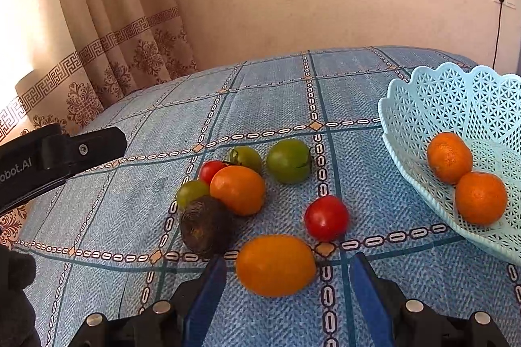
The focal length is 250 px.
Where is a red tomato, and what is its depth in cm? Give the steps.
Location: (327, 214)
Edge pixels: (307, 230), (345, 207)
Span in pixels = sqrt((345 - 307)^2 + (230 - 207)^2) = 44 px
Actual span: about 2.7 cm
Depth = focal length * actual span / span in pixels = 250 * 2.7 / 44 = 15.3 cm
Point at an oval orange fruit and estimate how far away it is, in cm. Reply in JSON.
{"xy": [449, 158], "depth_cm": 13.9}
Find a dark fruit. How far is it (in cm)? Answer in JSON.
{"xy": [206, 220], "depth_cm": 15.1}
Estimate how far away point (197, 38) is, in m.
0.91
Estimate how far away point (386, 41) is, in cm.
87.7
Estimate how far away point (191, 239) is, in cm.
15.5
